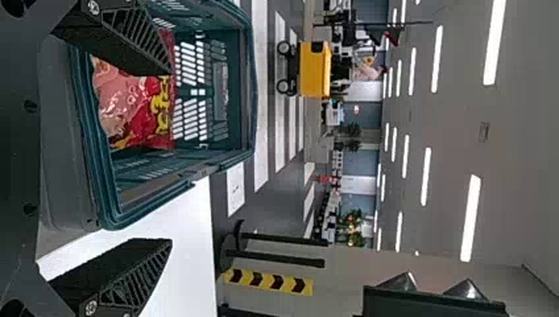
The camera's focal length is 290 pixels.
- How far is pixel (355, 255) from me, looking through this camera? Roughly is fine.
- about 9 ft
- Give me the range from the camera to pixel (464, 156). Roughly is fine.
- about 14 ft
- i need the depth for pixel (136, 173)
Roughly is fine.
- about 1 ft
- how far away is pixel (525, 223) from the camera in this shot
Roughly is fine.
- about 9 ft
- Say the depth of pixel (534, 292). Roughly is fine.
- about 8 ft
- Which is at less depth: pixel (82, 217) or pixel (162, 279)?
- pixel (82, 217)
